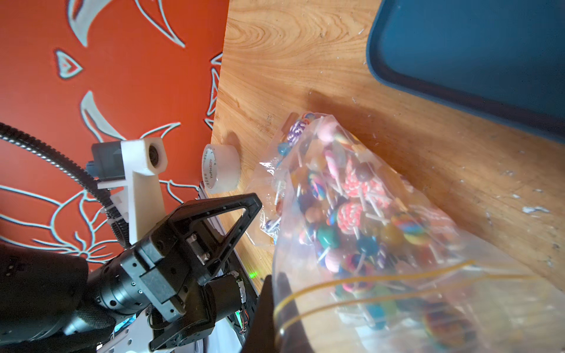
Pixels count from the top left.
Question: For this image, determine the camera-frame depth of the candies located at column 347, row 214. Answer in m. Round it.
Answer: Around 0.15 m.

